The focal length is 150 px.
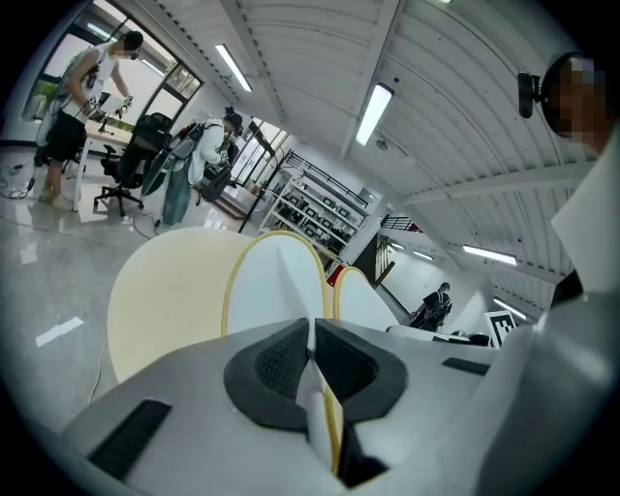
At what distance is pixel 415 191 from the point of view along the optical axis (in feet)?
9.423

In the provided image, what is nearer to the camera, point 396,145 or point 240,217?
point 396,145

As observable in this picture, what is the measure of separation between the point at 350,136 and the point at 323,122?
876mm

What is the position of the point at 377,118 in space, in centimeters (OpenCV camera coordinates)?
(81.5, -161.8, 138.8)

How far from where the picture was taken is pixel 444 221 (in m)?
2.896

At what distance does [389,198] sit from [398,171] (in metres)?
0.883

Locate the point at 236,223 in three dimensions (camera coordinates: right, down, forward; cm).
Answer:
(-174.3, -56.4, 314.9)

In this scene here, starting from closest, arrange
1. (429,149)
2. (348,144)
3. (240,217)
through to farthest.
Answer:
(429,149), (348,144), (240,217)

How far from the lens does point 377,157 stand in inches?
108.91

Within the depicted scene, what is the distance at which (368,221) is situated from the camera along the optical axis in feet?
11.765

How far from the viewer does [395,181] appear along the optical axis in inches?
123.30

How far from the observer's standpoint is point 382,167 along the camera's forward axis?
9.792 ft

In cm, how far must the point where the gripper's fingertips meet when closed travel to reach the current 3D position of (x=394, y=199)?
423.7

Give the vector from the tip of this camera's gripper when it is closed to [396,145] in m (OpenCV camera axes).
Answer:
(1.294, -1.625, 1.691)

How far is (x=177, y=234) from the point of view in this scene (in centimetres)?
44.2

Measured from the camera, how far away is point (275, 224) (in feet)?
12.833

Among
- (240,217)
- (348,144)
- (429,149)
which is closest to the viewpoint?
(429,149)

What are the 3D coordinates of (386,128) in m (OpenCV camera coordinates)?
(1.198, -1.939, 1.834)

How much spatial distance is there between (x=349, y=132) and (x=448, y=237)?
388.8 cm

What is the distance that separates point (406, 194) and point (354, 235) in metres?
1.774

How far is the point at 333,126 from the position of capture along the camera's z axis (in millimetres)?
2612

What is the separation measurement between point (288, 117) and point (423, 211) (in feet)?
14.576

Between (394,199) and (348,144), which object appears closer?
(348,144)

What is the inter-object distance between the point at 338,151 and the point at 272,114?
6.718ft

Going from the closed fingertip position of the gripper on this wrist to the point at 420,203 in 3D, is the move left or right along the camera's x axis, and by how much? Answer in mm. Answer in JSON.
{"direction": "right", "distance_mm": 2730}
